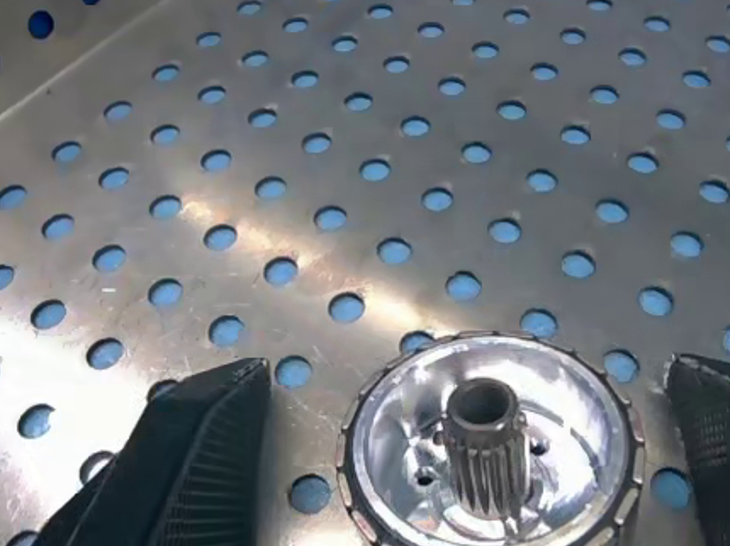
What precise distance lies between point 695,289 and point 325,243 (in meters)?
0.069

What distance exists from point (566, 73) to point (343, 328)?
0.084 m

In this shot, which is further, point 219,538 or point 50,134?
point 50,134

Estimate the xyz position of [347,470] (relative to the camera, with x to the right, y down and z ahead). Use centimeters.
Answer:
(-0.2, 2.5, 8.4)

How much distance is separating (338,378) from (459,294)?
27 mm

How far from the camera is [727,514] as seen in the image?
0.265 ft

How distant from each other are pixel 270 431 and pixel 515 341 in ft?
0.139

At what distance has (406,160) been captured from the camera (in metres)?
0.141

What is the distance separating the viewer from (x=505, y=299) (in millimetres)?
119

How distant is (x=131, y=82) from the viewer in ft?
0.540

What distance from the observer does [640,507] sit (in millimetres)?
96

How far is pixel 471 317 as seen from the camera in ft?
0.387

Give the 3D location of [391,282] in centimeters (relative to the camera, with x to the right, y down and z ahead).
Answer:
(0.5, 0.2, 12.4)

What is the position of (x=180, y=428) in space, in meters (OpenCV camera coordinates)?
(-0.021, 0.018, 0.077)

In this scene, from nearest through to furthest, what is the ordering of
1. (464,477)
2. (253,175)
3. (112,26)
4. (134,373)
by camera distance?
(464,477)
(134,373)
(253,175)
(112,26)

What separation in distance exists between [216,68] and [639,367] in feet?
0.388

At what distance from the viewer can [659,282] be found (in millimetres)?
119

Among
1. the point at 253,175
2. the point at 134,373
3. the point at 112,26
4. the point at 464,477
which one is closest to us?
the point at 464,477

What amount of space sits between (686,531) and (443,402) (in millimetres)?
41

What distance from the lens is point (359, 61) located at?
6.40 inches

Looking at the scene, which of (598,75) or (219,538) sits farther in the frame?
(598,75)

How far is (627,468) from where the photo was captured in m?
0.081
